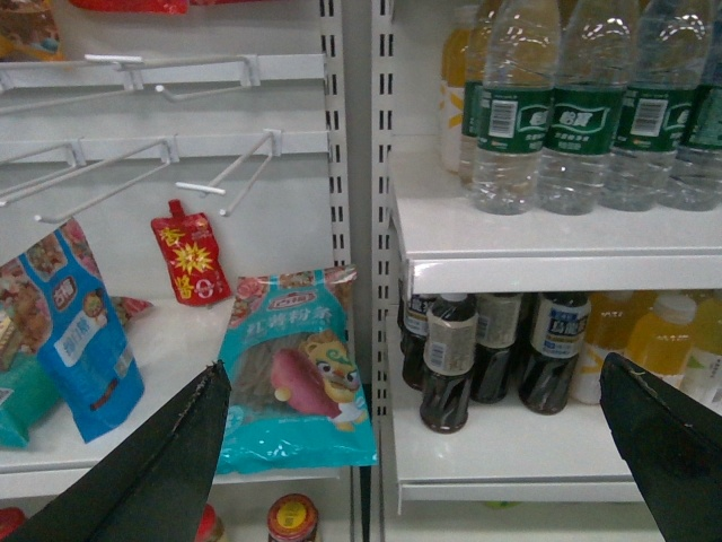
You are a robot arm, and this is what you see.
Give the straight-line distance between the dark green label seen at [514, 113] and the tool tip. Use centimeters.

Distance is 37.0 centimeters.

